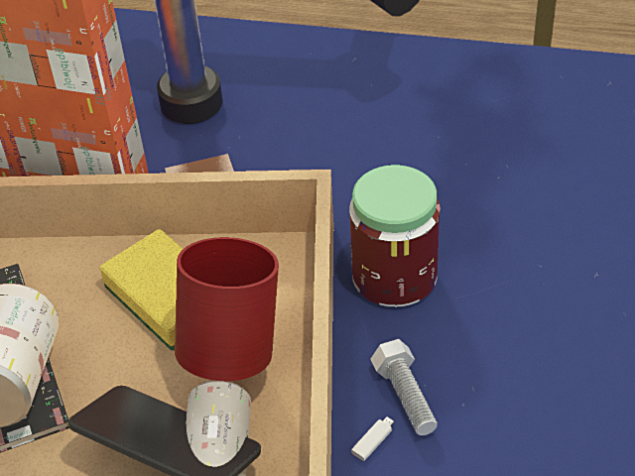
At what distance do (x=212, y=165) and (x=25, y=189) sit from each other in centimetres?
20.2

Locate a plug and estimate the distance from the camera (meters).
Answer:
(372, 438), 0.985 meters

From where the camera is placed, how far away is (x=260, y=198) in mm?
1127

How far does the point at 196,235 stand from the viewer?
1164 mm

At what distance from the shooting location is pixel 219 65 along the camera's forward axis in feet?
4.441

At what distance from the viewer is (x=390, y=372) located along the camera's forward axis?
101.7cm

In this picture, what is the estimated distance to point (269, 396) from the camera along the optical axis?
3.362 feet

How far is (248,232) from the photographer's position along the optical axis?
1.162 metres

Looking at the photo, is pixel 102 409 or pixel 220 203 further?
pixel 220 203

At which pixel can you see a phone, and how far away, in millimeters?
(152, 433), 948 millimeters

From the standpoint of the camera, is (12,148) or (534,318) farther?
(12,148)

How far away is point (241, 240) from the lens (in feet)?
3.281

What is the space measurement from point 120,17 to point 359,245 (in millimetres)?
547

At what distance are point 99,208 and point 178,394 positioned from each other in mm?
219

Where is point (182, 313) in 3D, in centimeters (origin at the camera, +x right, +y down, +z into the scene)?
(-11.2, 6.2, 96.3)

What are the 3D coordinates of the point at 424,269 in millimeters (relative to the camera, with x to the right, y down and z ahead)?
(97, 28, 1060)

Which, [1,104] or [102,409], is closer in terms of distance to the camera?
[102,409]

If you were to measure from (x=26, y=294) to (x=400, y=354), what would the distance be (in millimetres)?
328

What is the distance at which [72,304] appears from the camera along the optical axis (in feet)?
3.637
